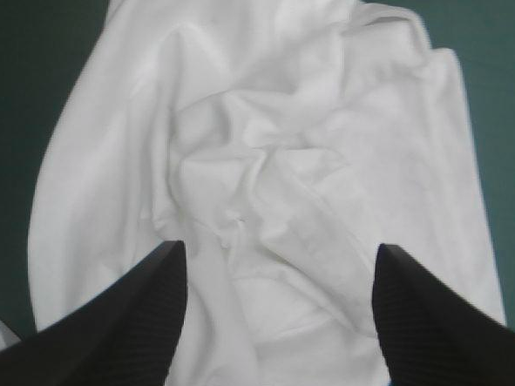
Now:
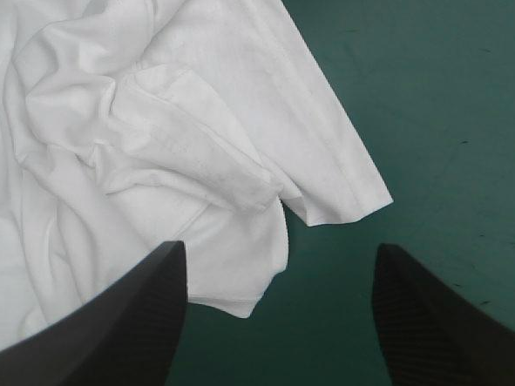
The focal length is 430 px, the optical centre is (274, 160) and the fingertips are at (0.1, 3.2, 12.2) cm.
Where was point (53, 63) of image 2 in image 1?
[222, 131]
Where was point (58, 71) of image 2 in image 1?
[228, 145]
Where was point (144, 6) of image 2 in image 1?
[331, 93]
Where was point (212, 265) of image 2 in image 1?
[304, 369]
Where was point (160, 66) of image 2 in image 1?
[315, 150]
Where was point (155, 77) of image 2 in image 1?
[307, 162]
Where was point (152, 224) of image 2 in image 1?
[262, 318]
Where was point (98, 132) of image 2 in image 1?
[239, 211]
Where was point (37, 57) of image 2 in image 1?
[204, 119]
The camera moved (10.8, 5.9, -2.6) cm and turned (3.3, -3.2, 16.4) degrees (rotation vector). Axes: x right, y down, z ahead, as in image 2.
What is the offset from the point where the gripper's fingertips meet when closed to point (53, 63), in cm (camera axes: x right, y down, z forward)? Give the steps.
Match in image 1: (222, 131)
Lens distortion: small
Without the rotation = (222, 131) rotated by (-3.3, 3.2, -16.4) degrees = (243, 168)
Disparity in x = 243 - 53 = 190 px
Pixels from centre = 243 - 274 = -31 px
Depth = (focal length × move right - pixels from centre × move ahead) / disparity = (430 × 10.8 - (-31) × (-2.6)) / 190 = (4644 - 80.6) / 190 = 4563.4 / 190 = 24.0 cm
Right of the camera = (x - centre x) × depth / focal length = (53 - 274) × 24.0 / 430 = -12.3 cm
Down from the camera = (y - centre y) × depth / focal length = (63 - 160) × 24.0 / 430 = -5.4 cm
From the fingertips = (right, down, depth) - fingertips = (-12.3, -5.4, 24.0) - (0.1, 3.2, 12.2) = (-12.4, -8.6, 11.8) cm
If I closed now, would that point be between the fingertips? no
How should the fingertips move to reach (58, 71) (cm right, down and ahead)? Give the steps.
Match in image 1: (228, 145)
Lens distortion: small
Without the rotation = (228, 145) rotated by (-3.3, 3.2, -16.4) degrees = (253, 180)
Disparity in x = 253 - 58 = 195 px
Pixels from centre = 253 - 274 = -21 px
Depth = (focal length × move right - pixels from centre × move ahead) / disparity = (430 × 10.8 - (-21) × (-2.6)) / 195 = (4644 - 54.6) / 195 = 4589.4 / 195 = 23.5 cm
Right of the camera = (x - centre x) × depth / focal length = (58 - 274) × 23.5 / 430 = -11.8 cm
Down from the camera = (y - centre y) × depth / focal length = (71 - 160) × 23.5 / 430 = -4.9 cm
From the fingertips = (right, down, depth) - fingertips = (-11.8, -4.9, 23.5) - (0.1, 3.2, 12.2) = (-11.9, -8.1, 11.3) cm
If I closed now, would that point be between the fingertips? no
